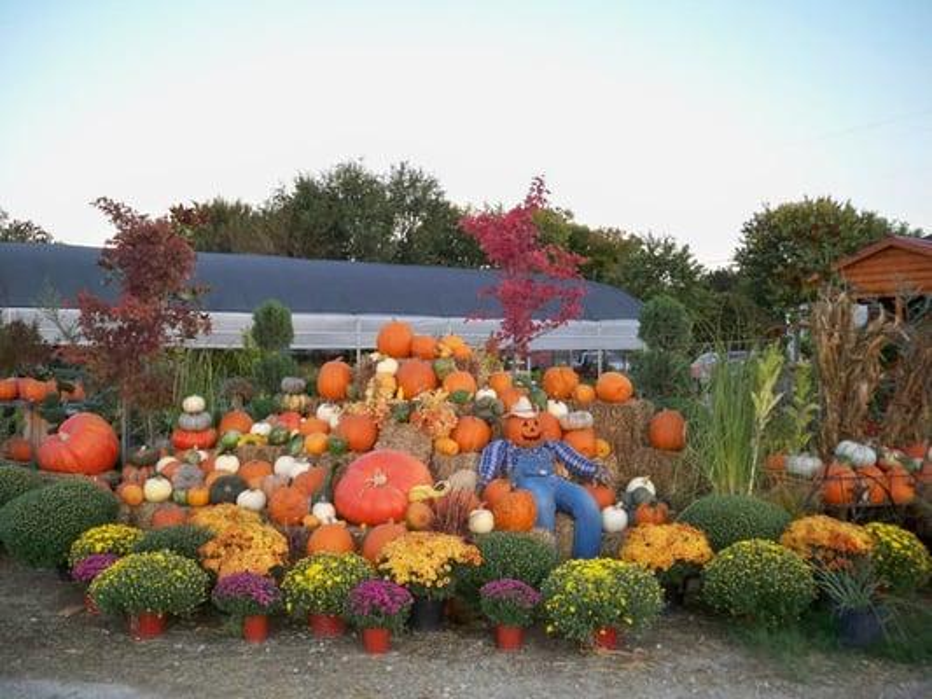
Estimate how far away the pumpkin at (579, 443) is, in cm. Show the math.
Edges: (563, 439), (596, 439)
Physical size ≈ 25.1 cm
Size in pixels = 596 - 563 = 33 px
Focal length ≈ 990 px
Depth = focal length * physical size / size in pixels = 990 * 25.1 / 33 = 753.0 cm
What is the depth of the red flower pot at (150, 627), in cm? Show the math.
Edges: (129, 626), (165, 626)
Physical size ≈ 19.3 cm
Size in pixels = 165 - 129 = 36 px
Depth = focal length * physical size / size in pixels = 990 * 19.3 / 36 = 530.8 cm
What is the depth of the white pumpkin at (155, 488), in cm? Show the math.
Edges: (142, 489), (172, 489)
Physical size ≈ 21.4 cm
Size in pixels = 172 - 142 = 30 px
Depth = focal length * physical size / size in pixels = 990 * 21.4 / 30 = 706.2 cm
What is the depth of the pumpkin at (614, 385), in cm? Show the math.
Edges: (594, 388), (634, 389)
Physical size ≈ 33.5 cm
Size in pixels = sqrt((634 - 594)^2 + (389 - 388)^2) = 40 px
Depth = focal length * physical size / size in pixels = 990 * 33.5 / 40 = 829.1 cm
